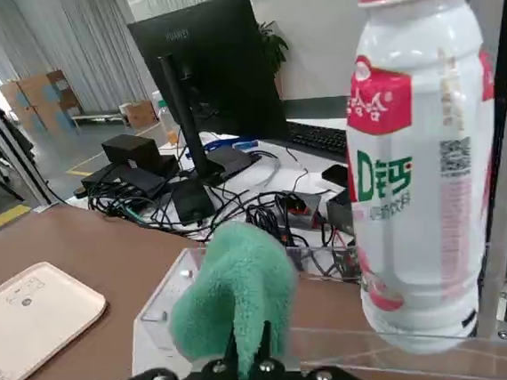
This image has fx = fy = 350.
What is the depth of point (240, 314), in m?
0.138
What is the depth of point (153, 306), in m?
0.241
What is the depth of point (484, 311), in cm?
35.5
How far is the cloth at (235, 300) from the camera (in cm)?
15.8
